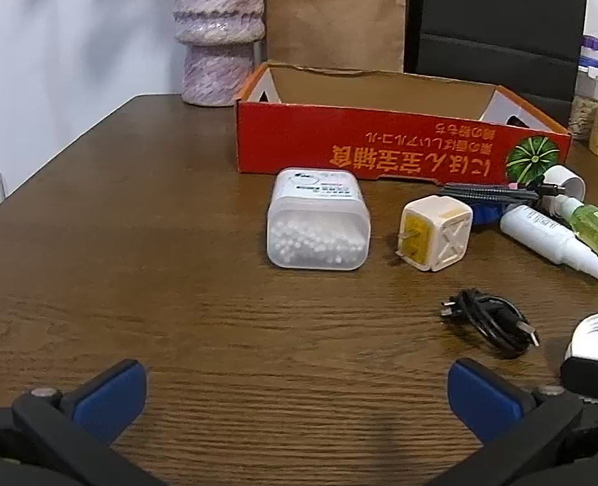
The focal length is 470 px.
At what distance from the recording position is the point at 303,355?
24.1cm

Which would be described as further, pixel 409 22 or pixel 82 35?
pixel 82 35

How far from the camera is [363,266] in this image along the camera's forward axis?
31.5 cm

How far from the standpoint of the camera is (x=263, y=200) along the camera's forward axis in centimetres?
39.4

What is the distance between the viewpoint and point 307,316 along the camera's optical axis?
0.881 feet

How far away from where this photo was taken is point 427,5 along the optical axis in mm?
569

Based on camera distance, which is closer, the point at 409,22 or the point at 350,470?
the point at 350,470

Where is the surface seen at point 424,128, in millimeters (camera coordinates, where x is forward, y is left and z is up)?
(408, -113, 103)

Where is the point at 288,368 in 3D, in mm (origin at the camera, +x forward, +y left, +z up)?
(233, 5, -63)

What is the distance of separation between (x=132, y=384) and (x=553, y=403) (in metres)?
0.110

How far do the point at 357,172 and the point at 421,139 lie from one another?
0.221 feet

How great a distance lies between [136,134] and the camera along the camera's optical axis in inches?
21.51

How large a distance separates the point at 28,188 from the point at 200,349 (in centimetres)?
29.0

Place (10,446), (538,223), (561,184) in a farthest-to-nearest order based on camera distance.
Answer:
(561,184) → (538,223) → (10,446)

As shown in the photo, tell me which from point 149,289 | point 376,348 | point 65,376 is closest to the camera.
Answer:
point 65,376

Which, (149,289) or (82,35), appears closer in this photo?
(149,289)

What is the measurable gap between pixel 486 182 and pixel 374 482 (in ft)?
1.109

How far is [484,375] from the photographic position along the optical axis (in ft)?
0.389

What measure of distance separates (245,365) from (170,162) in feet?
0.963

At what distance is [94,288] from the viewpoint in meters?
0.282

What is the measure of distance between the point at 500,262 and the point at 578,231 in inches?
3.99

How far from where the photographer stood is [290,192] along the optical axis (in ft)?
1.017

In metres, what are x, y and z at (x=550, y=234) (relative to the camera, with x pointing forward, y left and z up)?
(0.322, -0.190, 0.007)
